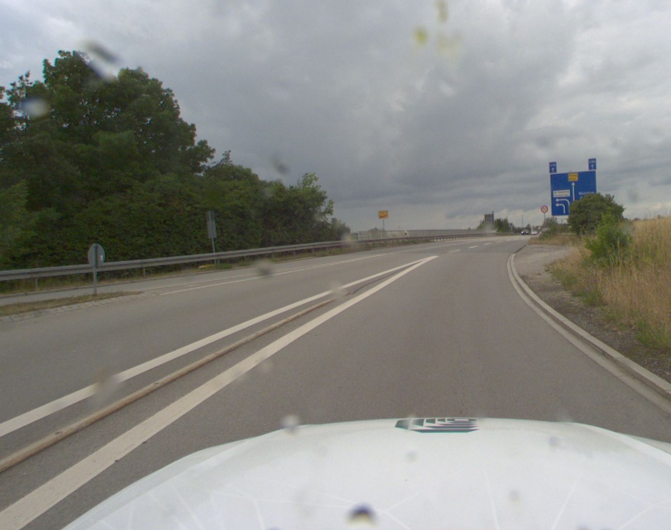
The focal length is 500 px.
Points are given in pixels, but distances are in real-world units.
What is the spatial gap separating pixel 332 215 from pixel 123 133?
15825 millimetres

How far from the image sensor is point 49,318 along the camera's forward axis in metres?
11.2

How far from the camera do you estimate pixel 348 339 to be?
7.46 meters

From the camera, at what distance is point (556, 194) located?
37473 mm

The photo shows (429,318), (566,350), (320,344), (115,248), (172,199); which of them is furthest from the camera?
(172,199)

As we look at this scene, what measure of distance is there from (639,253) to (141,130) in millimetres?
31594

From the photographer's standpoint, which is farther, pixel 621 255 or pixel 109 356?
pixel 621 255

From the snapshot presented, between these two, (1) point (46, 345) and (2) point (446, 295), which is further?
(2) point (446, 295)

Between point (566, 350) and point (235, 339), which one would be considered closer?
point (566, 350)

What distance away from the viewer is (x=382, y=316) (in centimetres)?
929

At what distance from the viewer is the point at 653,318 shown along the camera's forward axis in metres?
6.04

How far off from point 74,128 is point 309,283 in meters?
23.0

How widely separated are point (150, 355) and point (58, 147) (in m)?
26.9

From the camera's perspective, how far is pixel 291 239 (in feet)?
121

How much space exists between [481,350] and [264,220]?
29.2 metres

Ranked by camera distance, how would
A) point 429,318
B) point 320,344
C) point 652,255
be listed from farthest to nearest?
point 652,255 → point 429,318 → point 320,344

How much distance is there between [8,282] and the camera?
18680 mm

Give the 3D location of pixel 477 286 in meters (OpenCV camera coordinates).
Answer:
(4.00, 0.61, 13.31)

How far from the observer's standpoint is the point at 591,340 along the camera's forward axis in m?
6.12

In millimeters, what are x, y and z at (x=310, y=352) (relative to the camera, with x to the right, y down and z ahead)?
(-253, 1113, 6771)

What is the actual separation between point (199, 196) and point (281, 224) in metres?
5.85

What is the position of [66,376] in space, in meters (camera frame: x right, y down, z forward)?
(-2.94, 1.22, 6.44)

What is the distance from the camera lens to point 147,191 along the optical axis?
30320 millimetres
